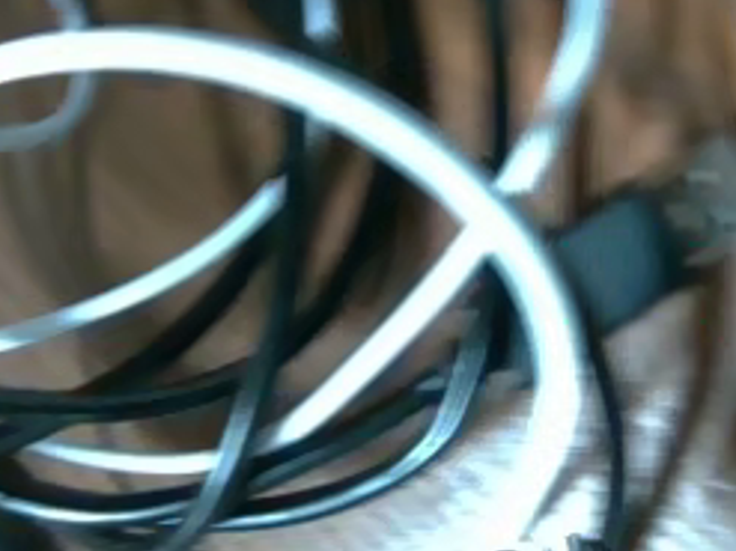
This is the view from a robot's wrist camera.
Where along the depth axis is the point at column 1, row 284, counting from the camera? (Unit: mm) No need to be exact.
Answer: 183 mm
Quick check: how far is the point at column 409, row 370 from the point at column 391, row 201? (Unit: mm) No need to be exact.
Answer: 25 mm
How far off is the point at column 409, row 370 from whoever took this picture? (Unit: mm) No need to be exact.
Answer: 139 mm
